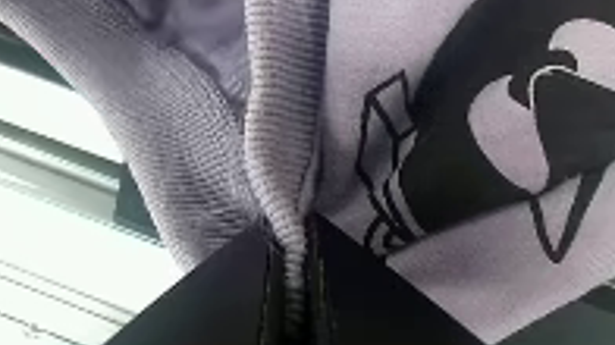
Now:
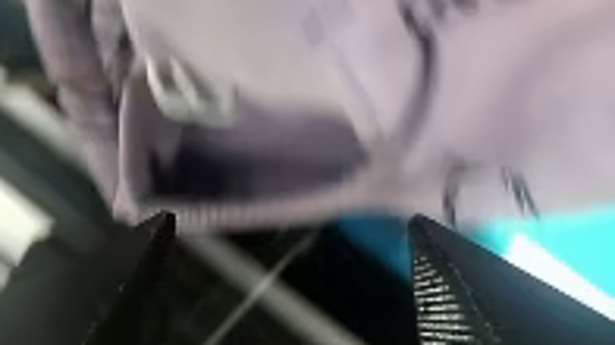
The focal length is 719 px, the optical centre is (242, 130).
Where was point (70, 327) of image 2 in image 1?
on the gripper
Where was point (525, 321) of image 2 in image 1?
on the gripper
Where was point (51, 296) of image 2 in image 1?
on the gripper
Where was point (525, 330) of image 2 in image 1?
on the gripper
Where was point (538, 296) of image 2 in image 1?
on the gripper
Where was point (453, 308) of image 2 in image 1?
on the gripper
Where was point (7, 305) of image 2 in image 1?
on the gripper
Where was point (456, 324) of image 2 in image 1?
on the gripper
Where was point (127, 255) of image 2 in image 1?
on the gripper
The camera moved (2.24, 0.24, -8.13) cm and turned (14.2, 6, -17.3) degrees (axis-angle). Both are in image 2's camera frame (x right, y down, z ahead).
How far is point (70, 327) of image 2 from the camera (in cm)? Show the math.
Match in image 1: it moves with the camera, so can't triangulate
Depth by eye: about 10.9 cm
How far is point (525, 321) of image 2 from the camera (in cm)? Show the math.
Match in image 1: it moves with the camera, so can't triangulate
Depth by eye: about 11.1 cm
